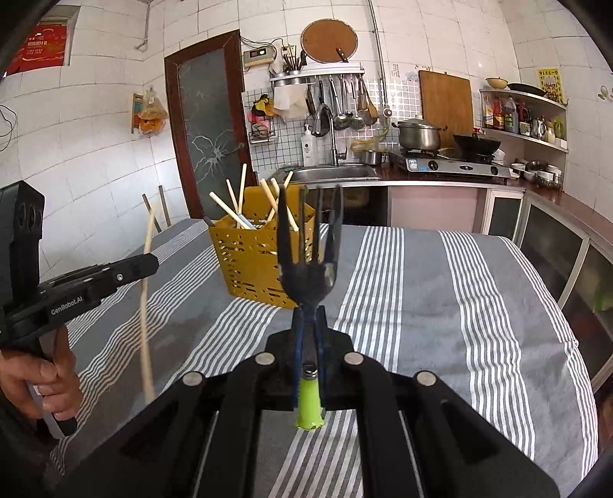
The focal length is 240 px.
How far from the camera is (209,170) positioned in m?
1.639

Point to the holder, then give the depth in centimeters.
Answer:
(253, 264), 33.6 centimeters

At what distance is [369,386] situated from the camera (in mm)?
63

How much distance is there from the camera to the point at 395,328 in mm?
284

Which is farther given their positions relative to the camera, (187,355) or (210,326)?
(210,326)

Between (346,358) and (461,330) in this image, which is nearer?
(346,358)

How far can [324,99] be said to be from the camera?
4.141 ft

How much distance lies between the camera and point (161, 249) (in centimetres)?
56.6

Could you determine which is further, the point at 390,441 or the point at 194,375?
the point at 194,375

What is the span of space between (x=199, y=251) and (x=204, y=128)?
1413 mm

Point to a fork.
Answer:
(310, 281)

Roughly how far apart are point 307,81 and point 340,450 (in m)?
1.648

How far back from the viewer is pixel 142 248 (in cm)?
58.9

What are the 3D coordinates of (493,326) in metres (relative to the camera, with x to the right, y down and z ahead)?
(0.263, 0.106, 0.243)

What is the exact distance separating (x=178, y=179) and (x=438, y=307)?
197.4 centimetres

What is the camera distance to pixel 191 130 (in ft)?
4.863

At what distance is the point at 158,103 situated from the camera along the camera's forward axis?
1268 millimetres

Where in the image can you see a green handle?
[310, 402]

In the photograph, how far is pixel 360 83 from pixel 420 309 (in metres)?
1.488

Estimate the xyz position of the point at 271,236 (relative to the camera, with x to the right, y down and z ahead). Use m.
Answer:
(-0.045, -0.019, 0.299)
